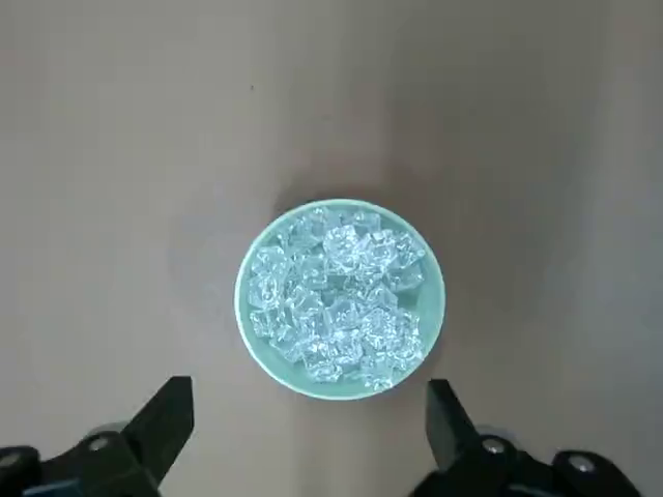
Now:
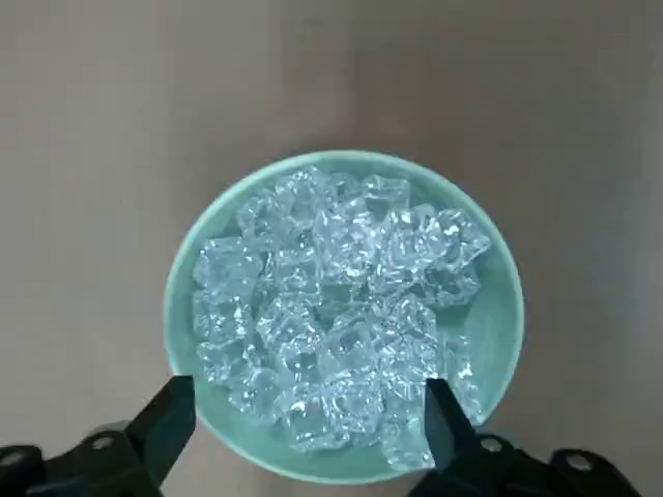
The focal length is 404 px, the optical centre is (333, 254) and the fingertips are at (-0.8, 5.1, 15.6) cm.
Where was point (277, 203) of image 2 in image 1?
[302, 226]
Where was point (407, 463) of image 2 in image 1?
[376, 385]
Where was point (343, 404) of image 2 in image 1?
[338, 348]
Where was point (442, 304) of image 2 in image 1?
[400, 290]
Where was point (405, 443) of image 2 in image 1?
[374, 371]
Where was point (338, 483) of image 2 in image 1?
[335, 399]
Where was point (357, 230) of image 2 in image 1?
[349, 243]
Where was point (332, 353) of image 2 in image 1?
[332, 318]
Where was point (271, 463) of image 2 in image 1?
[293, 384]
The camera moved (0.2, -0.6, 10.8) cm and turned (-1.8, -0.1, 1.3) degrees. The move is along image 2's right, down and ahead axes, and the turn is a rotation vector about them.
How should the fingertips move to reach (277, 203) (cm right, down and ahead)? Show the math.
Same point in image 1: (302, 226)
Lens distortion: small, but the point shifts too little to triangulate reliably
Depth ≈ 15.1 cm
Right of the camera = (x − centre x) × depth / focal length = (277 − 333) × 15.1 / 404 = -2.1 cm
Down from the camera = (y − centre y) × depth / focal length = (203 − 254) × 15.1 / 404 = -1.9 cm
From the fingertips = (right, down, depth) − fingertips = (-2.1, -1.9, 15.1) − (-0.8, 5.1, 15.6) = (-1.3, -7.0, -0.5) cm
Would closing now pinch that exact spot? no
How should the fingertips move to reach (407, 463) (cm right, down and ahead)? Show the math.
Same point in image 1: (376, 385)
Lens distortion: small
Corrected for the turn = (376, 385) rotated by (1.8, 0.1, -1.3) degrees = (379, 370)
Shift in y = 370 − 463 = -93 px
Pixels from centre = 370 − 254 = 116 px
Depth = (focal length × move down − pixels from centre × move ahead) / shift = (404 × (-0.6) − 116 × 10.8) / (-93) = (-242.4 − 1252.8) / (-93) = -1495.2 / (-93) = 16.1 cm
Right of the camera = (x − centre x) × depth / focal length = (407 − 333) × 16.1 / 404 = 2.9 cm
Down from the camera = (y − centre y) × depth / focal length = (463 − 254) × 16.1 / 404 = 8.3 cm
From the fingertips = (right, down, depth) − fingertips = (2.9, 8.3, 16.1) − (-0.8, 5.1, 15.6) = (3.7, 3.2, 0.5) cm
Would closing now pinch that exact spot? no
